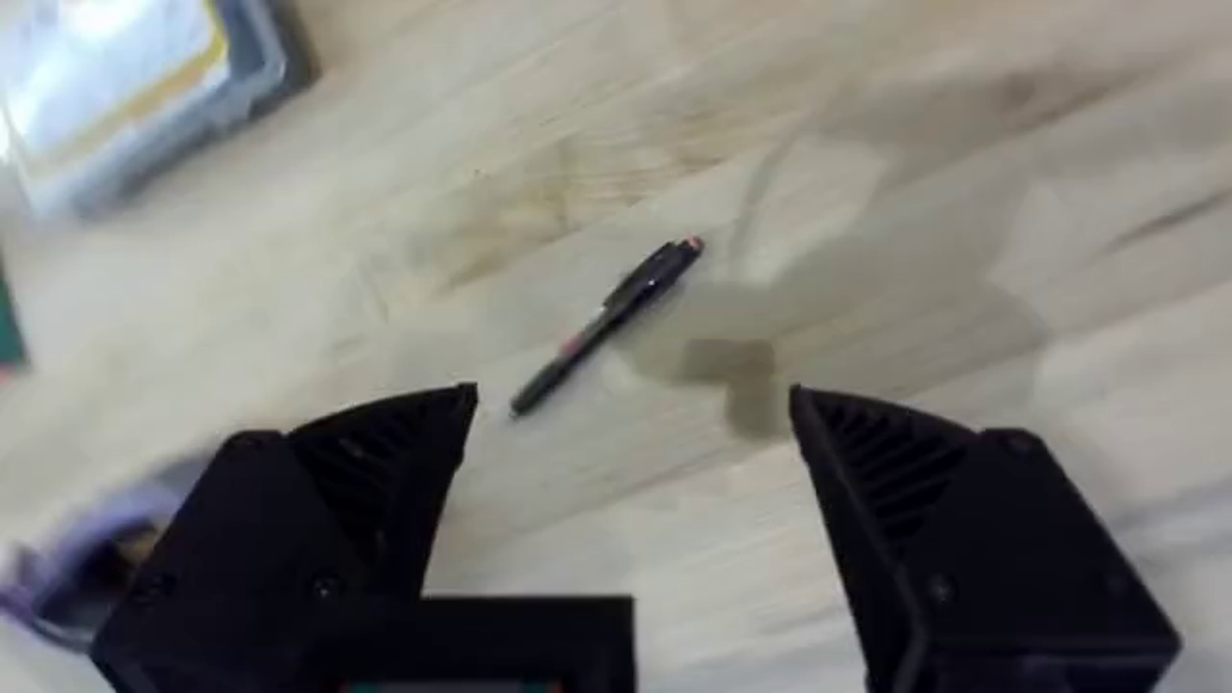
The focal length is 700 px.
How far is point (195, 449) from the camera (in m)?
0.445
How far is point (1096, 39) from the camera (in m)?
0.292
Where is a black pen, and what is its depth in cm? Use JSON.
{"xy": [674, 258], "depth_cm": 33.9}
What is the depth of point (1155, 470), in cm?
30.3
